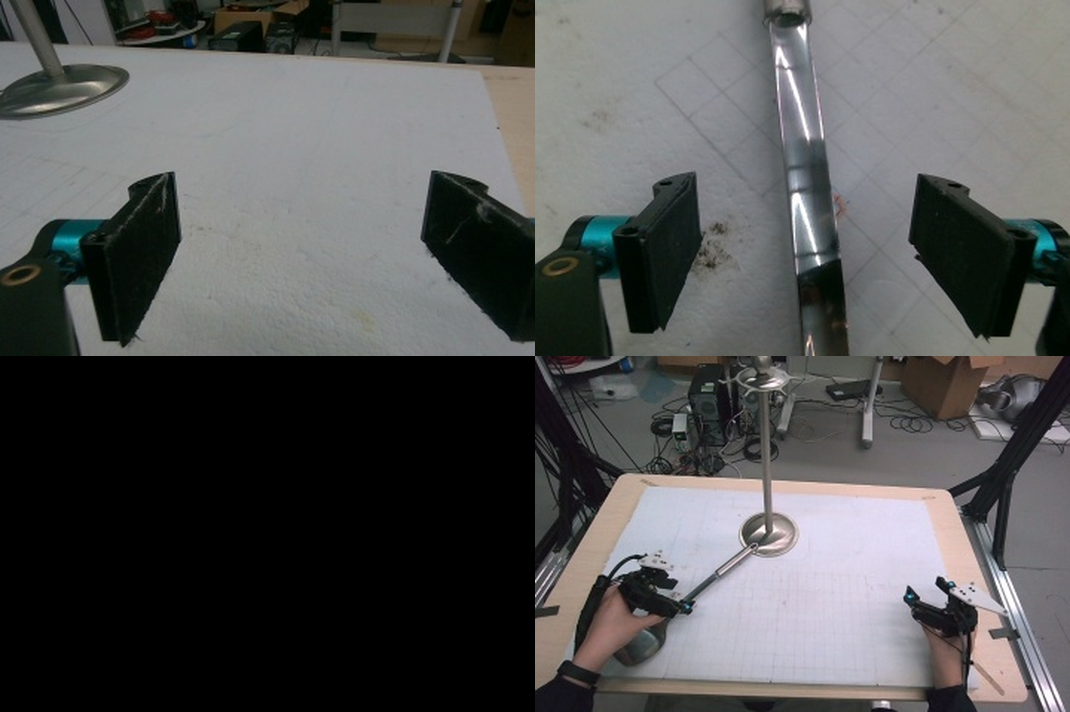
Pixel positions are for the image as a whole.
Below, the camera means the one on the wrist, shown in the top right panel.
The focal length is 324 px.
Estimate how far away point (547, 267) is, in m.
0.062
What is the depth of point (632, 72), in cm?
14.5
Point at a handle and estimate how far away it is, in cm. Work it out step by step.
Pixel: (801, 171)
Edges: (787, 180), (828, 175)
Size in the image = sqrt((828 - 787)^2 + (180 - 175)^2) = 41 px
Physical size ≈ 1.7 cm
Depth = focal length * physical size / size in the image = 324 * 1.7 / 41 = 13.4 cm
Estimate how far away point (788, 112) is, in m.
0.137
